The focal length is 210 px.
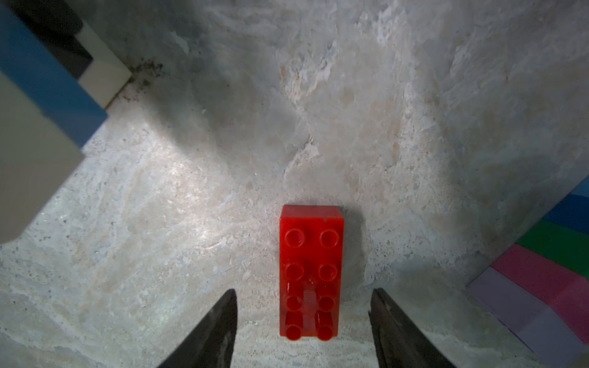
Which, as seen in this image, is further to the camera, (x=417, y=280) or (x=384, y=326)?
(x=417, y=280)

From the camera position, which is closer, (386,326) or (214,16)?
(386,326)

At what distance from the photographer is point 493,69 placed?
10.9cm

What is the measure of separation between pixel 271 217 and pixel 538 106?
15.8 centimetres

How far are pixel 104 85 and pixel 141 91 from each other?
0.01 metres

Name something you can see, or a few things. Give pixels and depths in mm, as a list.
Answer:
- loose red oblong brick [310,264]: 104 mm

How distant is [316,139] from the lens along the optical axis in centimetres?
11.2

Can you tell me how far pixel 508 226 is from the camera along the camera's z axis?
0.400 feet

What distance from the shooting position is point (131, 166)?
0.11m

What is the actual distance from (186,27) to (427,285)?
0.623ft

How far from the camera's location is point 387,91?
0.11 meters

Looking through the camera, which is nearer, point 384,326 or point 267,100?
point 384,326

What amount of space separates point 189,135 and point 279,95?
0.172 feet

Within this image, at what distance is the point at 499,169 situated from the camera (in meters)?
0.12

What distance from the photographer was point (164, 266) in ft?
0.41

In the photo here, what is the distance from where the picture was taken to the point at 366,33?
10.4 cm

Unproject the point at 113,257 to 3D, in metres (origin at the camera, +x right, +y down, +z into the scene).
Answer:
(-0.111, 0.042, 0.123)

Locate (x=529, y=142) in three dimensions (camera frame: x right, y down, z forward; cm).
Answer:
(12.9, -2.0, 11.6)
